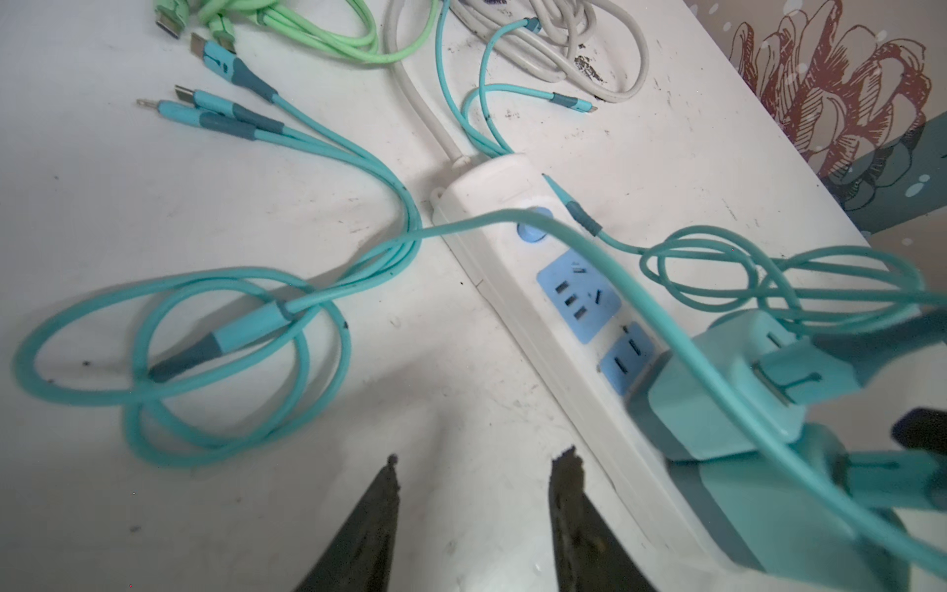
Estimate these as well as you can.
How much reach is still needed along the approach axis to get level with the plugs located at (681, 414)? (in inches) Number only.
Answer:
0.8
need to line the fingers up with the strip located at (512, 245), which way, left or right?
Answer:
right
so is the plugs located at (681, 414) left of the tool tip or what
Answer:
no
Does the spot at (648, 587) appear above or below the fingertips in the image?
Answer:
below
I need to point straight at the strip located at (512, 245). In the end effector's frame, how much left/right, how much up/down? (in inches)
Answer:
right by 0.7, up by 1.6
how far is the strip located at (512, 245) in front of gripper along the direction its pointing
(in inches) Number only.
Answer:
2.8
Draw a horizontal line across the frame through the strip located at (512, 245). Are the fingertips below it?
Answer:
yes
